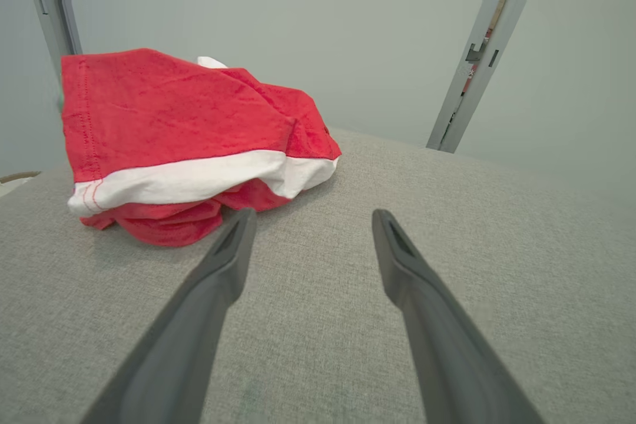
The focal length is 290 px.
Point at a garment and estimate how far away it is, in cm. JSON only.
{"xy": [181, 129], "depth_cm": 20.6}
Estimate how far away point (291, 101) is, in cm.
28.7
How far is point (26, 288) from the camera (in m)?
0.181
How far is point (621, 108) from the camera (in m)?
0.607
